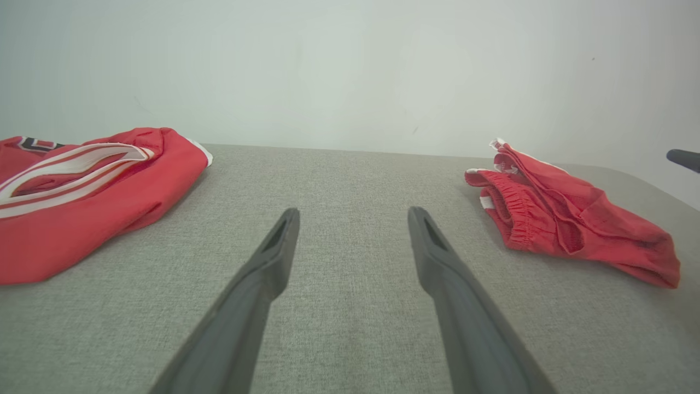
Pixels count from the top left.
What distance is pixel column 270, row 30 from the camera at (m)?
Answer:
0.501 meters
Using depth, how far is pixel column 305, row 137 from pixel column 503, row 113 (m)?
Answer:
0.474 meters
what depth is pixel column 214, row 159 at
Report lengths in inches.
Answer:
14.9 inches
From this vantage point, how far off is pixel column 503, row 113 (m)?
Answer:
0.630 meters
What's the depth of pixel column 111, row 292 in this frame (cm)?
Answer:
18.8 centimeters
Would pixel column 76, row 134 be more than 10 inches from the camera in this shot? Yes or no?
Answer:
yes
